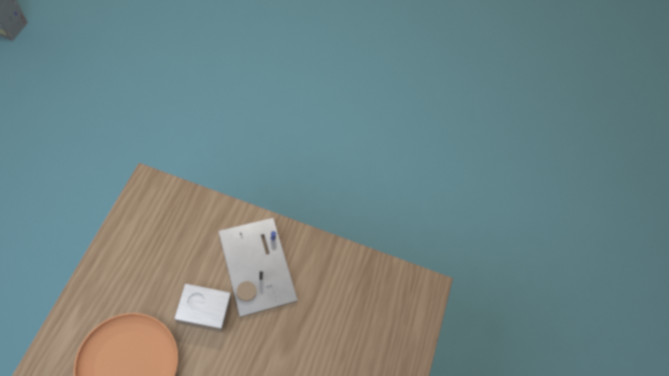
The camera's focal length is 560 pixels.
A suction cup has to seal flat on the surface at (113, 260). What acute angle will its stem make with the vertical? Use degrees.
0
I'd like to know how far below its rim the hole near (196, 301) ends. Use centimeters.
0.5
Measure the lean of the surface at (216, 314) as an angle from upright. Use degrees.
90
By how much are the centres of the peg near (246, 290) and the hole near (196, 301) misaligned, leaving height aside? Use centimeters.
10.2
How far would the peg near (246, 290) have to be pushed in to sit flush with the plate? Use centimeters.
0.9
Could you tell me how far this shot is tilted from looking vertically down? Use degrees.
27
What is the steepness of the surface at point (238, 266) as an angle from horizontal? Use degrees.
0
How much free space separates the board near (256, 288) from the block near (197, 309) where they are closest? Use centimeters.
0.8
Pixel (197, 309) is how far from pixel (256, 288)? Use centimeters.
13.0
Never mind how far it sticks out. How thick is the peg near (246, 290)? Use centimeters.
4.1
